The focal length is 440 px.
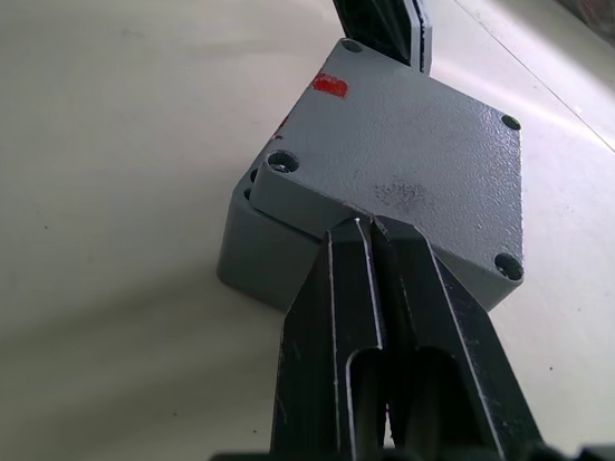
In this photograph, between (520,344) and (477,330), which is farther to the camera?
(520,344)

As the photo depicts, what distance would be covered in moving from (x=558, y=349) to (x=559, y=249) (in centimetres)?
5.7

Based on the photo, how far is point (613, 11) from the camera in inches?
15.17

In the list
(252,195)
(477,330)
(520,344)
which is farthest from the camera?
(520,344)

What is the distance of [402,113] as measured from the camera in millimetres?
134

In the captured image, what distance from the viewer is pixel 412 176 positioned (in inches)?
4.56

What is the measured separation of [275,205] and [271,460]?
6.7 cm

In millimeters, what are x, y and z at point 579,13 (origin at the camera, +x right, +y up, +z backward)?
(270, 214, -411)

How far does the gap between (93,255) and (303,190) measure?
7.0 centimetres

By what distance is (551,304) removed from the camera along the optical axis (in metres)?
0.178

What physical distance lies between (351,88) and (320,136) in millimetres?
29

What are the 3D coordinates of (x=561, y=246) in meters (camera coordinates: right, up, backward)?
(0.121, -0.007, -0.203)

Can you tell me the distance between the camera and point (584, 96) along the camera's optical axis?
31.7 cm

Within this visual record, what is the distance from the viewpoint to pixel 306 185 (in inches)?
4.07

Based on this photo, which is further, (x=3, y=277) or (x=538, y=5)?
(x=538, y=5)

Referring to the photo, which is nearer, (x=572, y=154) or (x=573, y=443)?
(x=573, y=443)

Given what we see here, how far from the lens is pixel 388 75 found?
145 millimetres

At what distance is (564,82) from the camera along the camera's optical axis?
0.322m

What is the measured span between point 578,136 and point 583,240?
103 millimetres

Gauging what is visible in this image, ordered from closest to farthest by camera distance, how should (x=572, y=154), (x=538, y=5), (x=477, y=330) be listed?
1. (x=477, y=330)
2. (x=572, y=154)
3. (x=538, y=5)

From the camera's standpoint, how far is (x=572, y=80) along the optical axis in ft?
1.074

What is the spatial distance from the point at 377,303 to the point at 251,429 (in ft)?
0.224

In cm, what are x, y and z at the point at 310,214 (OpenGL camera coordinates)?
(0.1, 0.4, -10.9)
